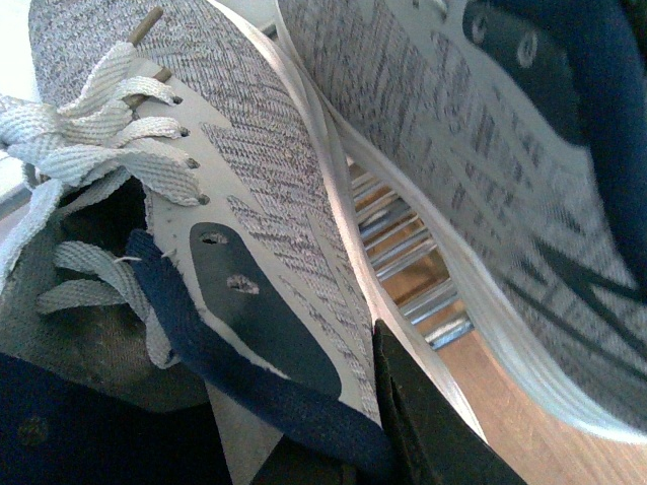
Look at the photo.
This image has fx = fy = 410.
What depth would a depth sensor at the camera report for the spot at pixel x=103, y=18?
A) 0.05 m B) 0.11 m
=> B)
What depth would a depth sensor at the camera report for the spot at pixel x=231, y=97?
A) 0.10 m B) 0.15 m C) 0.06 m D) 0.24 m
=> A)
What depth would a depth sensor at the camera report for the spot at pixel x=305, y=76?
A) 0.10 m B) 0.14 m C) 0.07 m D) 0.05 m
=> B)
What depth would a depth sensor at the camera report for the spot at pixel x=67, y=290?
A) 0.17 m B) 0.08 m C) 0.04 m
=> B)
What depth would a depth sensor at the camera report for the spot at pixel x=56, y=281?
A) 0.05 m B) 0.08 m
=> B)
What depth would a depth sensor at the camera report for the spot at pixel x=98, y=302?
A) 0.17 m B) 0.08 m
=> B)
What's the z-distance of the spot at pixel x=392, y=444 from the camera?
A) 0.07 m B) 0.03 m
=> A)
